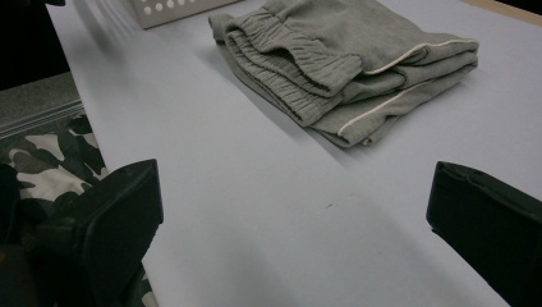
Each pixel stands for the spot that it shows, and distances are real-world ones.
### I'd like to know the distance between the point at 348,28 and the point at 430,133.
14.8 cm.

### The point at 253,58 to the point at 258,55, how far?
0.6 cm.

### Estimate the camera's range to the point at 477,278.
15.6 cm.

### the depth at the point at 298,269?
16.2 cm.

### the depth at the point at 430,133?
22.9 cm.

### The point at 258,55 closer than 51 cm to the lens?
Yes.

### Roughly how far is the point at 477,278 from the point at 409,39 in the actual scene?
22.6 cm.

